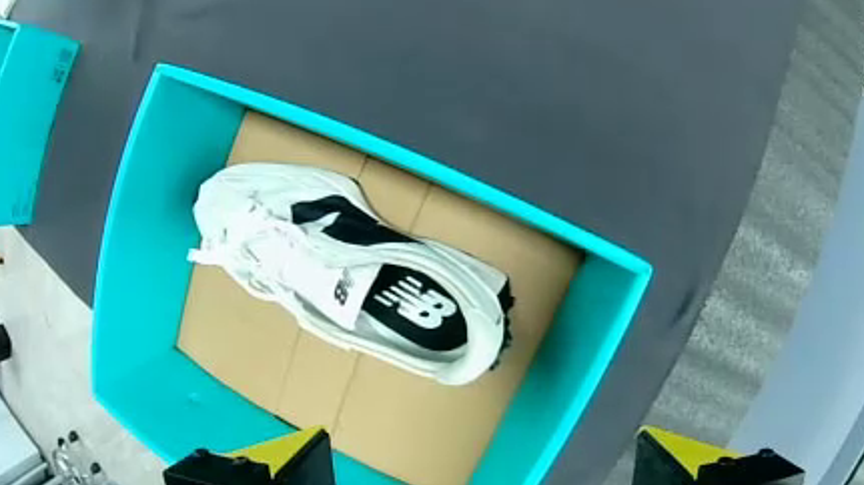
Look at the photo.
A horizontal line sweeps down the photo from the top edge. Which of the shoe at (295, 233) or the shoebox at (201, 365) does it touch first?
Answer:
the shoe
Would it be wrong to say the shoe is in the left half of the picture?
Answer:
no
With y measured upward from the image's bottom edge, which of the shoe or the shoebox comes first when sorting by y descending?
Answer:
the shoe
